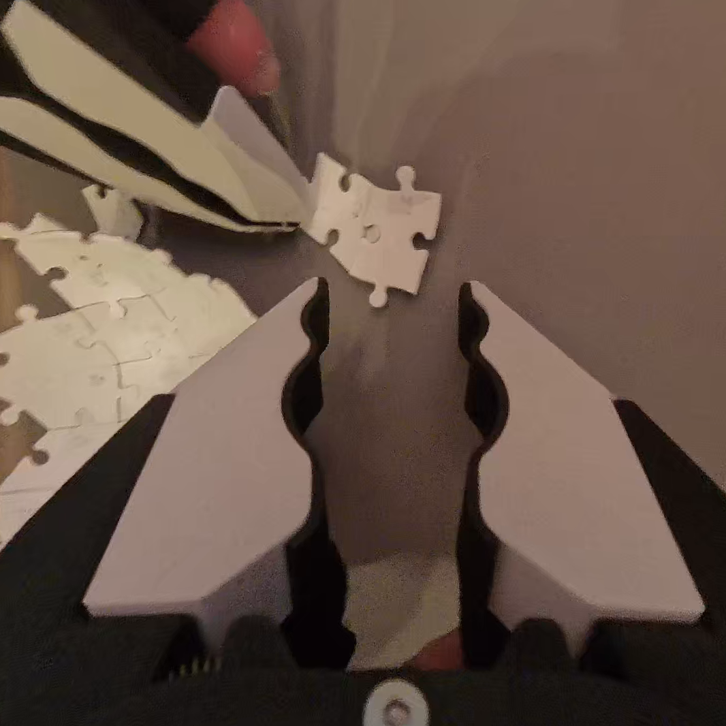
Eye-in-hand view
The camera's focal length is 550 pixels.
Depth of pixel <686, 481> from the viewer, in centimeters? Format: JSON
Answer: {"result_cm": 7.7}
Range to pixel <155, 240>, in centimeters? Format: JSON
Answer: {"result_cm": 22.8}
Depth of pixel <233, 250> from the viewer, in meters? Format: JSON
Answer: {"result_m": 0.207}
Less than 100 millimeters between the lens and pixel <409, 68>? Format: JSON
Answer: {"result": false}
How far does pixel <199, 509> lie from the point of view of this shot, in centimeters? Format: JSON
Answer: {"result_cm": 7.6}
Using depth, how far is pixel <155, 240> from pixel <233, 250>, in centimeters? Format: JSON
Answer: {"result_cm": 4.2}
